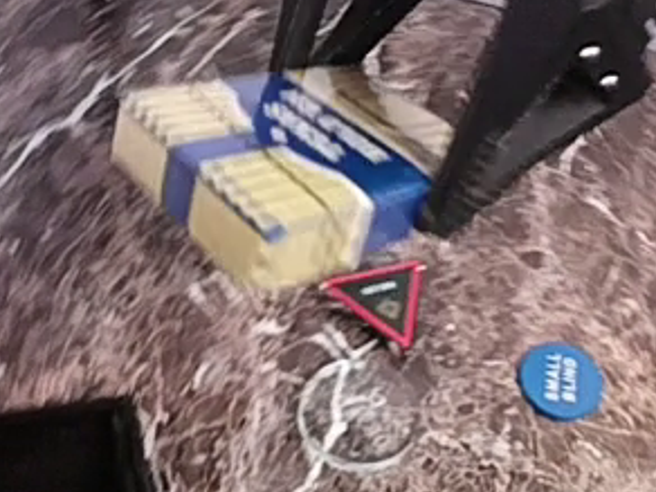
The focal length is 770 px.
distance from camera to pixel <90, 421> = 13 inches.
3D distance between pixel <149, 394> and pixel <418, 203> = 9 inches.
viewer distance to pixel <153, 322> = 16 inches.
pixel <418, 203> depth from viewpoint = 8 inches.
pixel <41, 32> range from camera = 22 inches.
